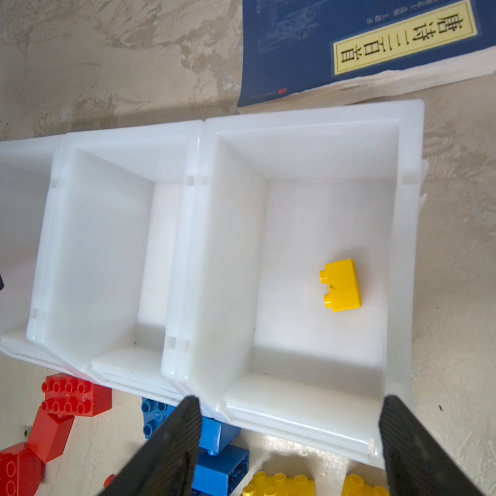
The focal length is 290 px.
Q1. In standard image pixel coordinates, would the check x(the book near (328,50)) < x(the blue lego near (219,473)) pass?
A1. no

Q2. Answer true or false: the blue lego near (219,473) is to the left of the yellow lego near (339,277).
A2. true

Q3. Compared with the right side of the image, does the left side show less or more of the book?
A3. less

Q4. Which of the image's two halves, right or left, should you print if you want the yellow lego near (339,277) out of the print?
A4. left

